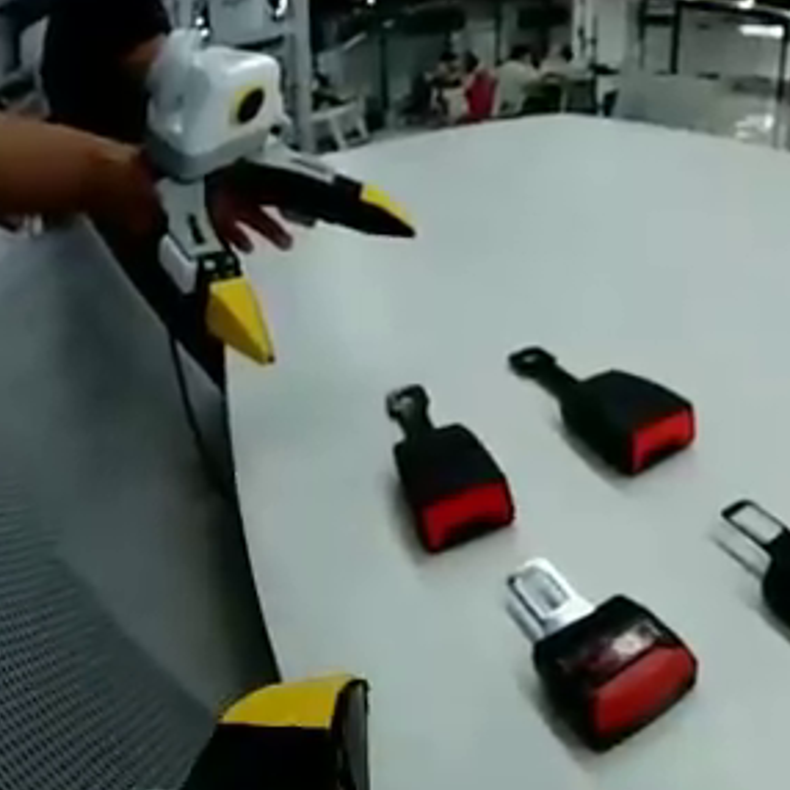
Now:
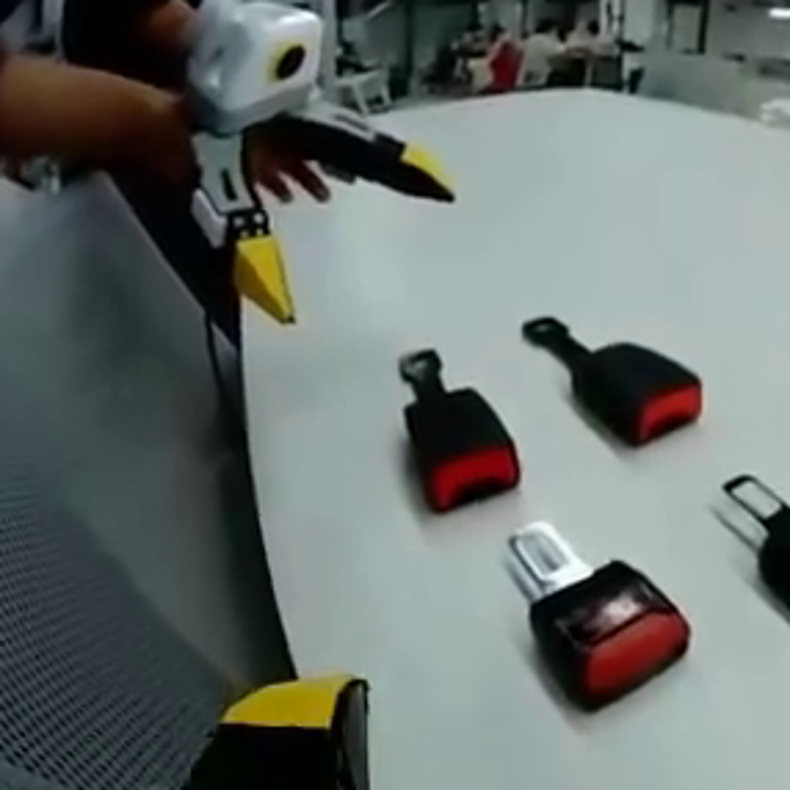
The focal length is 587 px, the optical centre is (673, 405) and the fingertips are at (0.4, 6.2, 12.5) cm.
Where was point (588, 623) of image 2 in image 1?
[593, 661]
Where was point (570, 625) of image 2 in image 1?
[575, 664]
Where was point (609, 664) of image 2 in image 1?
[617, 702]
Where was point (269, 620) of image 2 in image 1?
[264, 663]
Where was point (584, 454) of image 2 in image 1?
[577, 486]
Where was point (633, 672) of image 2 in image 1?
[642, 709]
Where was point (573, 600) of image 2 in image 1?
[576, 638]
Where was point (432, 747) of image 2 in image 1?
out of view
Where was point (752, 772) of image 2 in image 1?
out of view
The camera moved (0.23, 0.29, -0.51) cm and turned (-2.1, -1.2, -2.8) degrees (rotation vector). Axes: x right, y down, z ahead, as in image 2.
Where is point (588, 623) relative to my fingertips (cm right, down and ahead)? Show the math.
In image 1: (593, 661)
Lens distortion: too large to triangulate
Estimated depth ≈ 20.8 cm
Right of the camera ≈ -3.2 cm
Down from the camera ≈ 8.2 cm
Offset = (right, down, depth) - fingertips = (-3.2, 8.2, 20.8) - (0.4, 6.2, 12.5) = (-3.6, 2.0, 8.3) cm
Between the fingers? no
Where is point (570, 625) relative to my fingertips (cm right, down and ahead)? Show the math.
In image 1: (575, 664)
Lens distortion: too large to triangulate
Estimated depth ≈ 20.7 cm
Right of the camera ≈ -3.9 cm
Down from the camera ≈ 8.3 cm
Offset = (right, down, depth) - fingertips = (-3.9, 8.3, 20.7) - (0.4, 6.2, 12.5) = (-4.3, 2.1, 8.2) cm
Between the fingers? no
